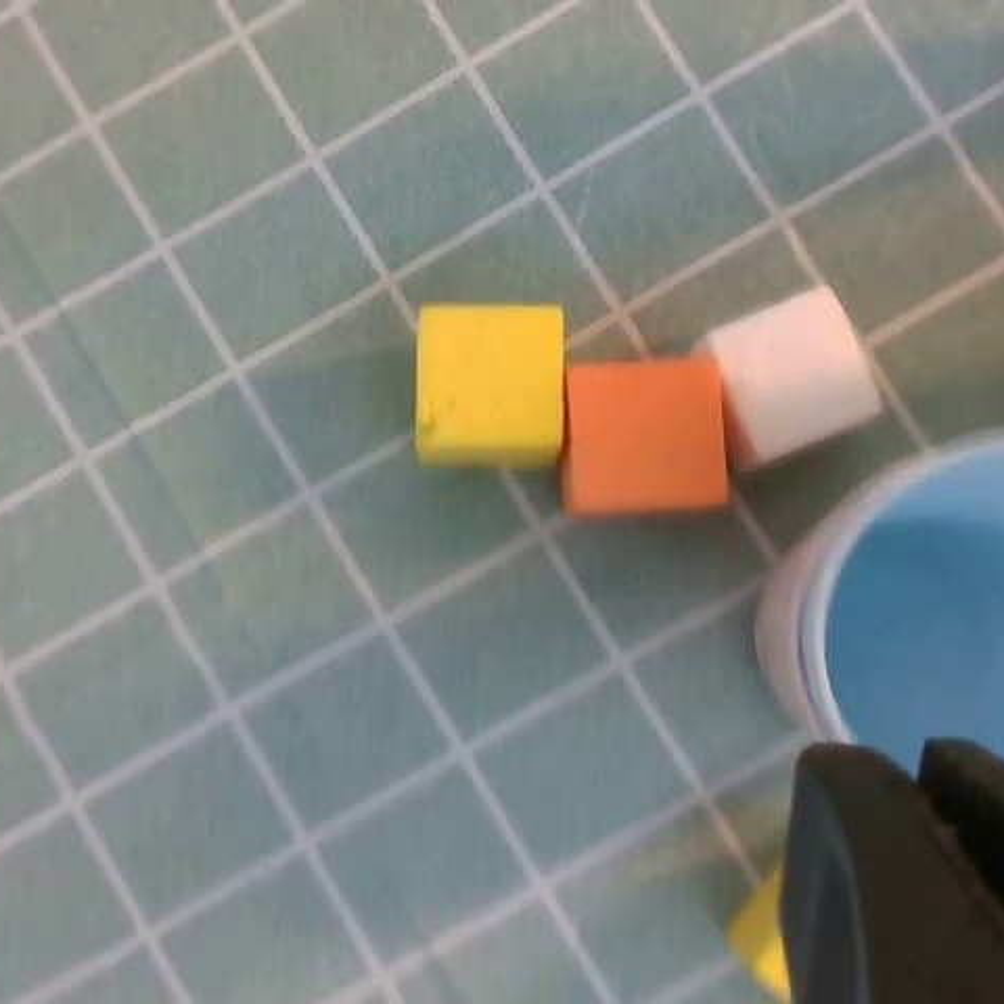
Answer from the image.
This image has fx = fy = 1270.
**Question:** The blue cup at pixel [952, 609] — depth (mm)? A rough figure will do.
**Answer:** 313 millimetres.

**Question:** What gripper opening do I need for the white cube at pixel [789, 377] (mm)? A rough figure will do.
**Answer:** Best guess: 35 millimetres.

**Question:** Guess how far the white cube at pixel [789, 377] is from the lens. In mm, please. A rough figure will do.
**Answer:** Approximately 309 millimetres.

